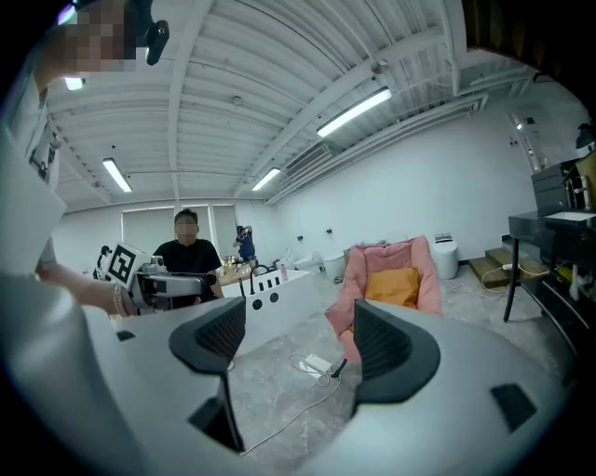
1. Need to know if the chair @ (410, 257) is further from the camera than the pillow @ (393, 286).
yes
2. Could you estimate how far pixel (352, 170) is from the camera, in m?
2.948 m
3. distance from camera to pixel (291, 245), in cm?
480.8 cm
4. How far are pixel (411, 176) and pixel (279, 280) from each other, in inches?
110.7 in
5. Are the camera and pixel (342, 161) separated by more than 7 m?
no
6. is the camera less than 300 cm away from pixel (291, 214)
no
